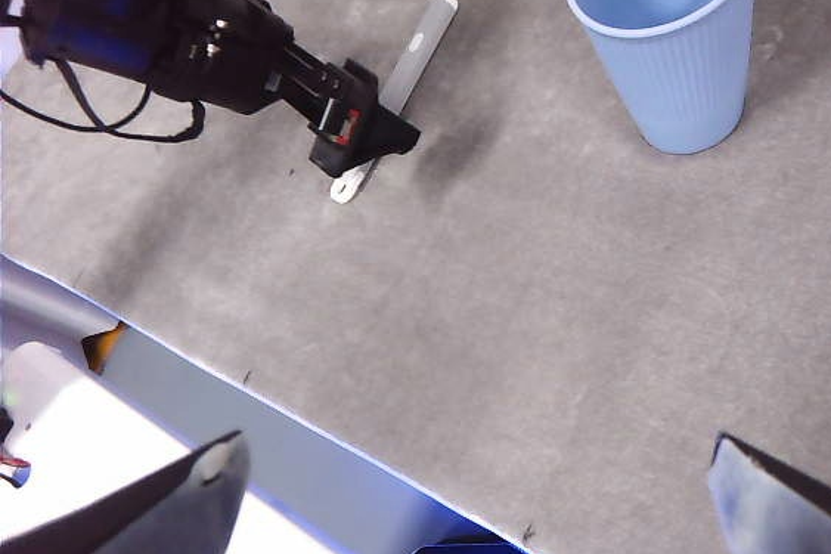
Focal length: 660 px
| fingertips to the blue ribbed cup | 21 centimetres. |
